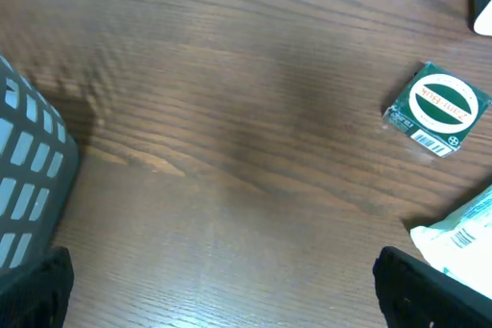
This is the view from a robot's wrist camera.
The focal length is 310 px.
Operator: tool tip to the small green box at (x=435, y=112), distance please
Tell me briefly.
Robot: 269 mm from the fingertips.
Operator: What distance lies between the round white label and the tips of the gripper? Tell me briefly.
Robot: 291 mm.
Operator: How far is it, along the gripper's heading, from the fingertips to the package at (x=472, y=245)? Answer in a sentence.
Robot: It's 132 mm.
Operator: Compute the lateral displacement of the package at (x=472, y=245) from the center of the fingertips. Tell me briefly.
Robot: Probably 213 mm to the right.
